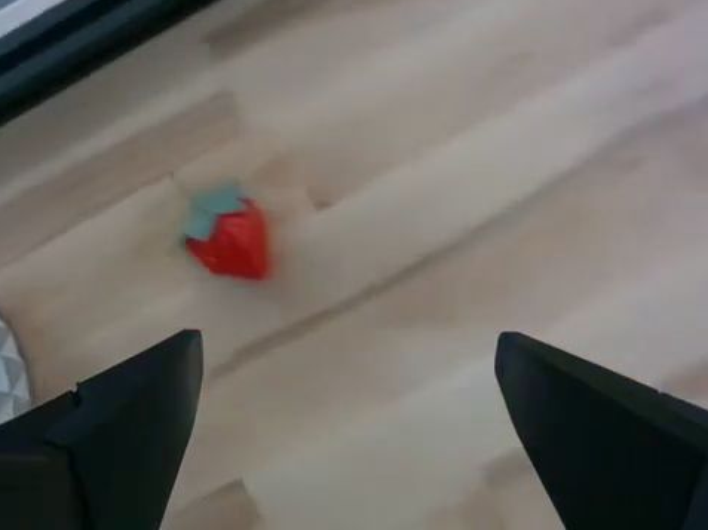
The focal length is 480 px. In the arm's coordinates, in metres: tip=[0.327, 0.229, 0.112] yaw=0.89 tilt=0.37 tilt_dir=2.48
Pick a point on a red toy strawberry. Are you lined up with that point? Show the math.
Red toy strawberry: pixel (226, 227)
Where the gripper would land: (335, 317)
Gap right in the picture ≈ -0.041 m
Gap up in the picture ≈ 0.035 m
Picture right, in the arm's axes = (cos(yaw), sin(yaw)) = (cos(0.89), sin(0.89)) = (0.629, 0.777)
Picture up, in the arm's axes = (-sin(yaw), cos(yaw)) = (-0.777, 0.629)
Move = gap right × picture right + gap up × picture up = -0.041 × (0.629, 0.777) + 0.035 × (-0.777, 0.629) = (-0.053, -0.010) m
New position = tip + move = (0.327, 0.229) + (-0.053, -0.010) = (0.274, 0.219) m
Distance to move = √((-0.053)² + (-0.010)²) = 0.054 m
Lined up (within 0.02 m)? 0.054 ≥ 0.02, so no
